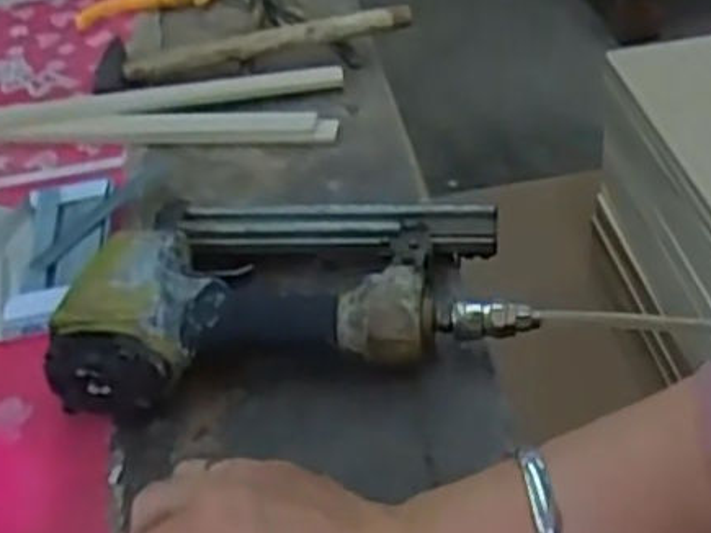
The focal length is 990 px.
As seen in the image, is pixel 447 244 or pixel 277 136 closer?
pixel 447 244

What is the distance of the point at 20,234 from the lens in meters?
0.692

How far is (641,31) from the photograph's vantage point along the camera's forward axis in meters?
2.088

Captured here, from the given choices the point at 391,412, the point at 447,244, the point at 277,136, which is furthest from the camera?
the point at 277,136

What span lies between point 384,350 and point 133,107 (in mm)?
336

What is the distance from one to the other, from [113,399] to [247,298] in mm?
87

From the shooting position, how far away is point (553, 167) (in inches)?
72.76

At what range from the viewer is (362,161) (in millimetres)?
710

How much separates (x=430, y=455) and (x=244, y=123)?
0.333 meters

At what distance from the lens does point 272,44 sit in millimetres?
784

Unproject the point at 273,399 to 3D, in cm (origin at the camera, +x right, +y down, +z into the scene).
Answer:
(-4.3, 7.4, 56.8)

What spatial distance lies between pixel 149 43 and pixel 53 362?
398 millimetres

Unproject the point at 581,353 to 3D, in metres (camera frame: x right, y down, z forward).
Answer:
(0.127, 0.049, 0.540)

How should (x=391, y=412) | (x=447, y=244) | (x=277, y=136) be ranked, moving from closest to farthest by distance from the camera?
1. (x=391, y=412)
2. (x=447, y=244)
3. (x=277, y=136)

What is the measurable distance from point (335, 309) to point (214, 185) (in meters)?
0.202

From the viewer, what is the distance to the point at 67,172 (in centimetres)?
74.8

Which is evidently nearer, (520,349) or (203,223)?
(520,349)

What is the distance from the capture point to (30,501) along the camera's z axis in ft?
1.785

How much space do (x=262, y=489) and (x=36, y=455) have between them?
0.194m

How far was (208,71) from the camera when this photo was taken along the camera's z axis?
79.3 cm

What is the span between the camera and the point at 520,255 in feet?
3.286

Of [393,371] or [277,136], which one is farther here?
[277,136]

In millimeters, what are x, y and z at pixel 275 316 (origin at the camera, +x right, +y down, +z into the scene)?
(-41, 27, 553)
